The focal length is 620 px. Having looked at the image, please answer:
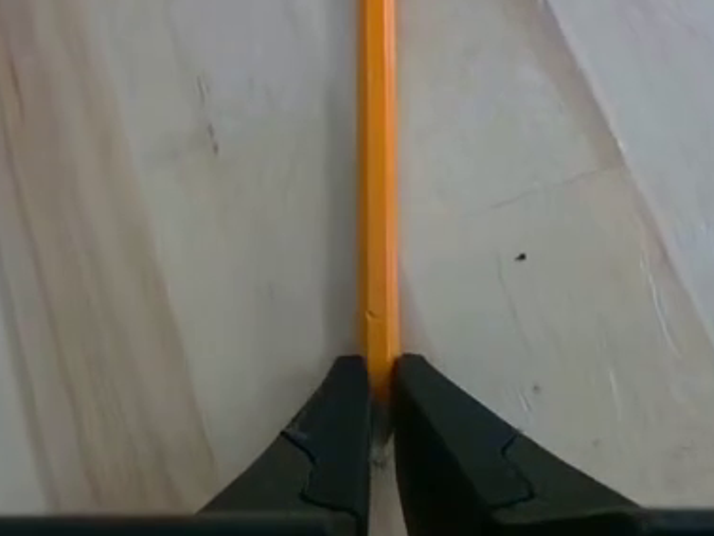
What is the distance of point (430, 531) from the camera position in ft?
0.258

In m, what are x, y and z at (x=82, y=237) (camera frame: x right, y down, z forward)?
(-0.045, -0.005, 0.100)

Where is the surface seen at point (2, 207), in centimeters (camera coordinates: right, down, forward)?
(-6.0, -1.0, 10.2)

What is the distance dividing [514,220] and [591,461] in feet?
0.124

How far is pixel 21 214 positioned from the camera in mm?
101

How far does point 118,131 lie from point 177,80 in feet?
0.043

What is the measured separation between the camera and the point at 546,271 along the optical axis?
0.314 feet

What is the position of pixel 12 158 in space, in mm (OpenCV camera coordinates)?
(-59, -19, 103)

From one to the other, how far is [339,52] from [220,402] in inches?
2.41

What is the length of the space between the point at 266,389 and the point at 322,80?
0.170 feet

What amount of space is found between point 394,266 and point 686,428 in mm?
49

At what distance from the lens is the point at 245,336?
0.319ft

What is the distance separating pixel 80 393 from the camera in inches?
3.78

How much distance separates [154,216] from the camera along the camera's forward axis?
0.100 m

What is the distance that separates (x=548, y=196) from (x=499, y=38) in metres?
0.028

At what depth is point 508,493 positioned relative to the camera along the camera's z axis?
0.061 m

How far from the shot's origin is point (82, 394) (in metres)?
0.096

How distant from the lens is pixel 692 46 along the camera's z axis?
0.099 meters
